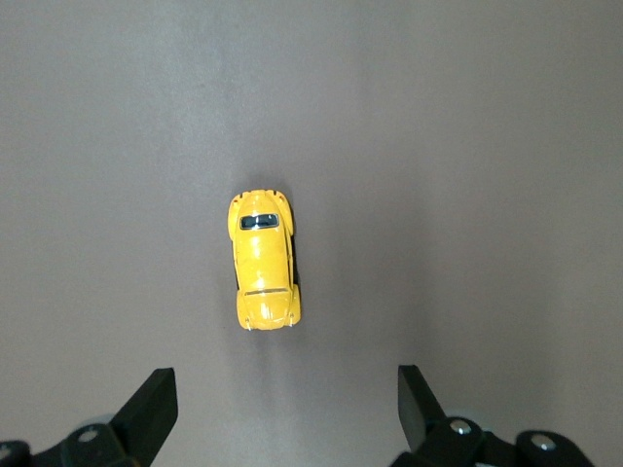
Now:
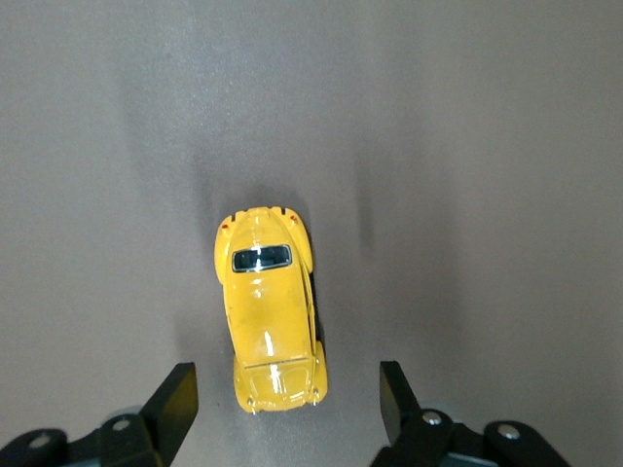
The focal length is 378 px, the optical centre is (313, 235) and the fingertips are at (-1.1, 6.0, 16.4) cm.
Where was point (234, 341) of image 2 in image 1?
[238, 275]
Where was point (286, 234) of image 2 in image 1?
[276, 208]
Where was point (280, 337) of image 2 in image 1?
[269, 273]
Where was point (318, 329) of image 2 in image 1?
[296, 274]
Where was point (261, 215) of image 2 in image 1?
[260, 194]
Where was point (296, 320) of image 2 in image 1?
[280, 263]
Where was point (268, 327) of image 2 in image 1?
[261, 267]
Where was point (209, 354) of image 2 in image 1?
[220, 286]
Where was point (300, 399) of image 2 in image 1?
[280, 322]
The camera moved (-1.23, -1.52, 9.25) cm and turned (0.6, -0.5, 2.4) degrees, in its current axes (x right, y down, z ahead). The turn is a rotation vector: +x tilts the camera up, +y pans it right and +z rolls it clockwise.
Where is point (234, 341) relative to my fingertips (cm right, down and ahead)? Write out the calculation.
In image 1: (238, 275)
Lens distortion: small
Without the rotation = (238, 275) rotated by (-0.6, 0.5, -2.4) degrees = (243, 282)
Disparity in y = 282 - 341 = -59 px
Pixels from centre = 282 - 235 = 47 px
Depth = (focal length · move down - pixels from centre · move ahead) / disparity = (378 · (-1.52) - 47 · 9.25) / (-59) = (-574.56 - 434.75) / (-59) = -1009.31 / (-59) = 17.1 cm
Right of the camera = (x - centre x) · depth / focal length = (234 - 313) · 17.1 / 378 = -3.6 cm
Down from the camera = (y - centre y) · depth / focal length = (341 - 235) · 17.1 / 378 = 4.8 cm
From the fingertips = (right, down, depth) - fingertips = (-3.6, 4.8, 17.1) - (-1.1, 6.0, 16.4) = (-2.5, -1.2, 0.7) cm
Between the fingers? maybe
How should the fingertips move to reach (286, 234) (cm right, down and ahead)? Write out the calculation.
In image 1: (276, 208)
Lens distortion: small
Without the rotation = (276, 208) rotated by (-0.6, 0.5, -2.4) degrees = (278, 213)
Disparity in y = 213 - 234 = -21 px
Pixels from centre = 213 - 235 = -22 px
Depth = (focal length · move down - pixels from centre · move ahead) / disparity = (378 · (-1.52) - (-22) · 9.25) / (-21) = (-574.56 - (-203.5)) / (-21) = -371.06 / (-21) = 17.7 cm
Right of the camera = (x - centre x) · depth / focal length = (286 - 313) · 17.7 / 378 = -1.3 cm
Down from the camera = (y - centre y) · depth / focal length = (234 - 235) · 17.7 / 378 = 0.0 cm
From the fingertips = (right, down, depth) - fingertips = (-1.3, 0.0, 17.7) - (-1.1, 6.0, 16.4) = (-0.2, -6.0, 1.3) cm
Between the fingers? no
